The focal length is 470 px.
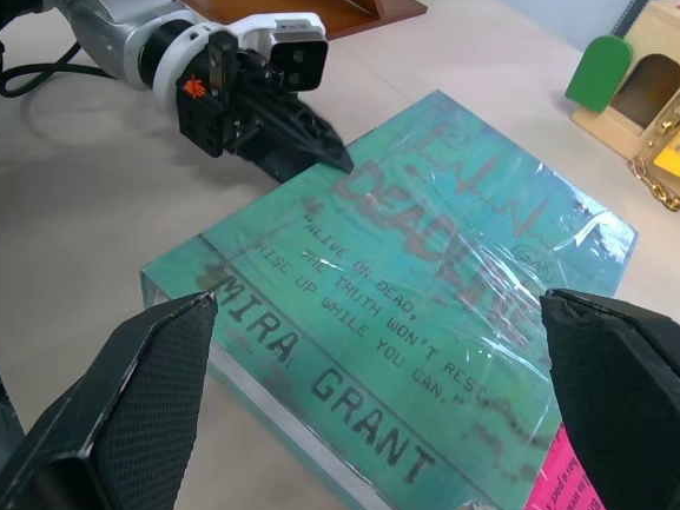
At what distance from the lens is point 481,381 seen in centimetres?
17.7

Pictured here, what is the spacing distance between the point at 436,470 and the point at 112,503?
0.118 meters

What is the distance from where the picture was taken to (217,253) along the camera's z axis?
0.604 ft

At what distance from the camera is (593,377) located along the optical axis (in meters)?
0.079

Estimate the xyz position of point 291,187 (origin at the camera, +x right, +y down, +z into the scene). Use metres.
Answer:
(-0.023, -0.032, 0.223)

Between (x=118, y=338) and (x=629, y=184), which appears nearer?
(x=118, y=338)

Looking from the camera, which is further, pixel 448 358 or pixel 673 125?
pixel 673 125

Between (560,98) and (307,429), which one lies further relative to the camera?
(560,98)

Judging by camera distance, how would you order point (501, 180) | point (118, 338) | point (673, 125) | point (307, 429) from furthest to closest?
point (673, 125), point (501, 180), point (307, 429), point (118, 338)

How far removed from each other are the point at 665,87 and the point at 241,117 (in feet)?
1.346

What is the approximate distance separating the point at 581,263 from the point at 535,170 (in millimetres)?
72

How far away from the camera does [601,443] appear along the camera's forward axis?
0.076 metres

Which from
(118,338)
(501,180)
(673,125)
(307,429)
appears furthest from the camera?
(673,125)

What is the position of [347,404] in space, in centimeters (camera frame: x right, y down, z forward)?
(0.2, 5.2, 15.8)

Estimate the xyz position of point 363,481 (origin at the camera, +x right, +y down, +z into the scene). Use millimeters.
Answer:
(7, 71, 144)

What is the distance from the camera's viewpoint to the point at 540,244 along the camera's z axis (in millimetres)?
237

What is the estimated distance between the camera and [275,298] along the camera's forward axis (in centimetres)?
17.7

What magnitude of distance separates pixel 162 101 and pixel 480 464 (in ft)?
0.803

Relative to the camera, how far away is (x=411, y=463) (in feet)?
0.495

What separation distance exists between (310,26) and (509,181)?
154mm

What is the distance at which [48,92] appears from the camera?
0.337 metres

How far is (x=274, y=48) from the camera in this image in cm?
27.2

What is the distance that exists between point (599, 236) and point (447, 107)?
12.4cm
